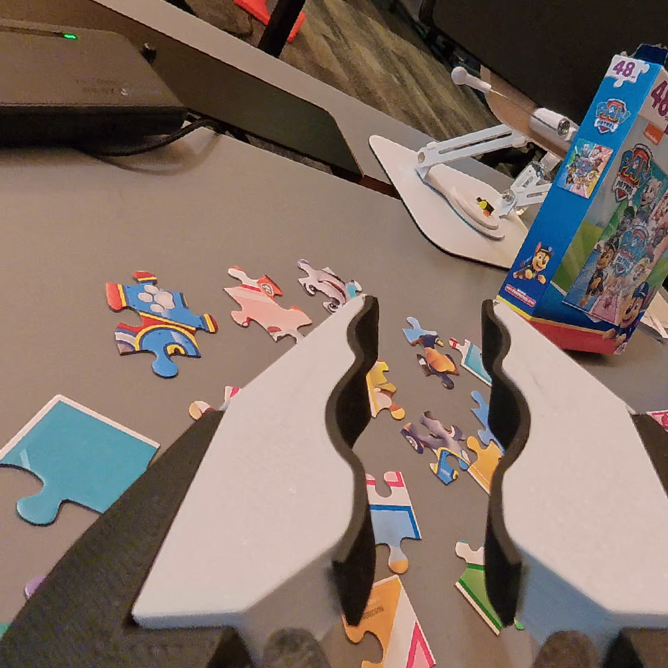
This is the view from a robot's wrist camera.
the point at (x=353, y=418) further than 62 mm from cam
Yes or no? Yes
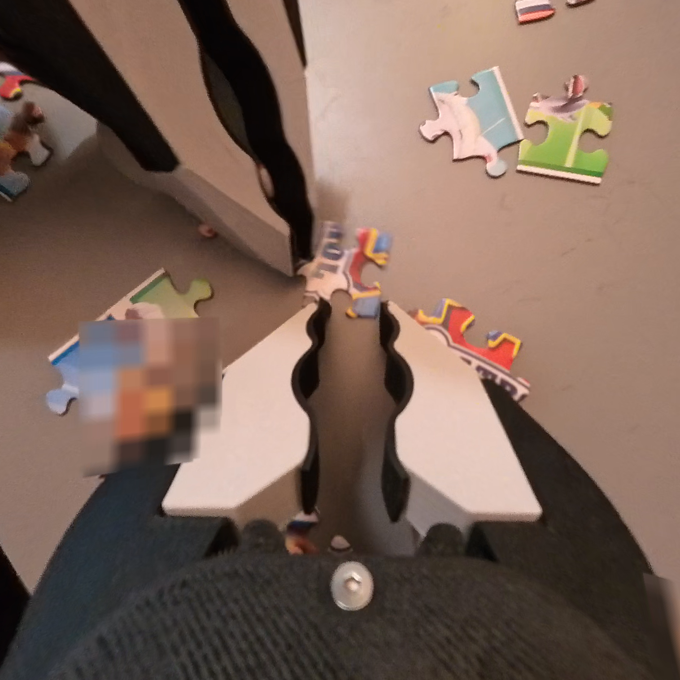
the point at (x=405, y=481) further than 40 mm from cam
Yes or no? Yes
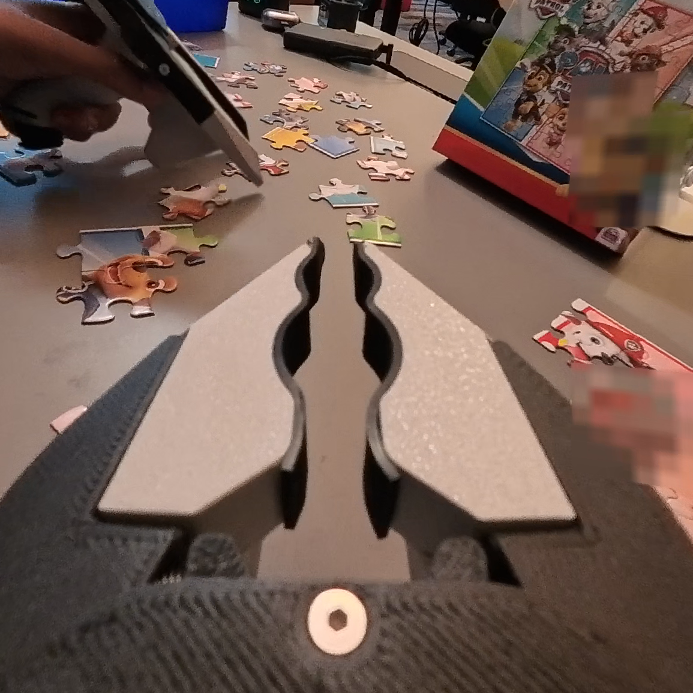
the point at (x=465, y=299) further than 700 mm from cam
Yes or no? No
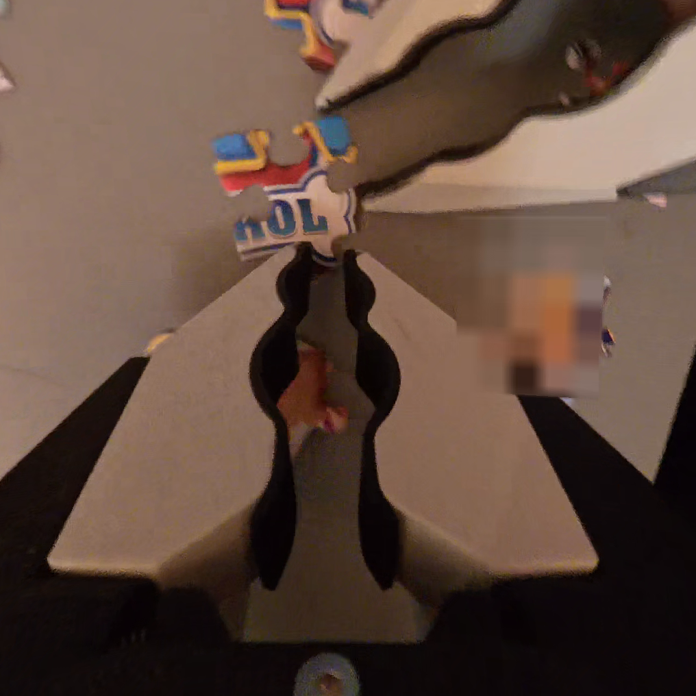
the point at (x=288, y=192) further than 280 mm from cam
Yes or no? No
